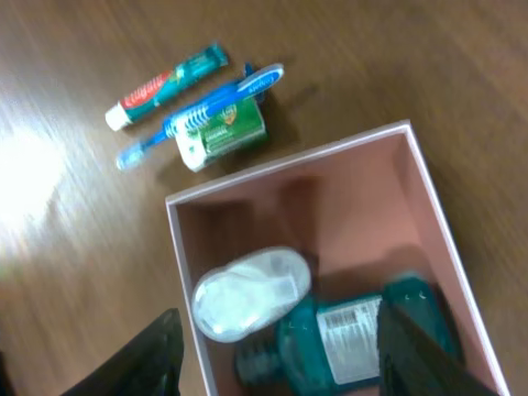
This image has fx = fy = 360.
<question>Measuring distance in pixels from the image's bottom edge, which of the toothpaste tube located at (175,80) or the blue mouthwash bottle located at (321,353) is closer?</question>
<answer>the blue mouthwash bottle</answer>
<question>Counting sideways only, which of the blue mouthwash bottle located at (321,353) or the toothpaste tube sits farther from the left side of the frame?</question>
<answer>the blue mouthwash bottle</answer>
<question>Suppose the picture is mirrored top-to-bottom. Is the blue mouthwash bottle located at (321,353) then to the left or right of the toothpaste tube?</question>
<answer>right</answer>
